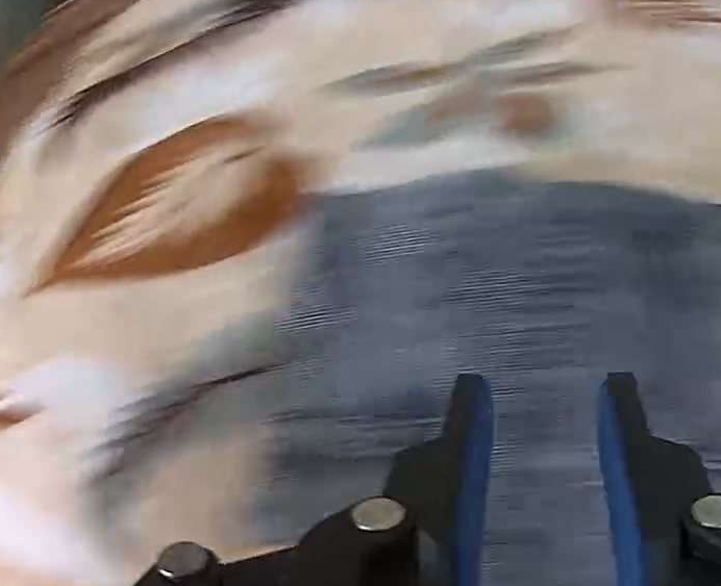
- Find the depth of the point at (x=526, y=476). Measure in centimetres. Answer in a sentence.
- From the lens, the point at (x=526, y=476) is about 19.9 cm away.
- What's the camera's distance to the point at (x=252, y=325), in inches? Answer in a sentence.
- Seen from the camera, the point at (x=252, y=325) lies at a depth of 11.8 in.
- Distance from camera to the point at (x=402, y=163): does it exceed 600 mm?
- no
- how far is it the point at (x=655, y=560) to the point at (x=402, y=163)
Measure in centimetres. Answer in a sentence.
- As the crow flies, the point at (x=655, y=560) to the point at (x=402, y=163) is 29.5 cm.
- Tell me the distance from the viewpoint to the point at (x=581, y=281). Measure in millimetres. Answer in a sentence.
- The point at (x=581, y=281) appears at a camera distance of 219 mm.
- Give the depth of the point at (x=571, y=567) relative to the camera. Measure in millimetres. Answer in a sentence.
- In camera coordinates, the point at (x=571, y=567) has a depth of 189 mm.
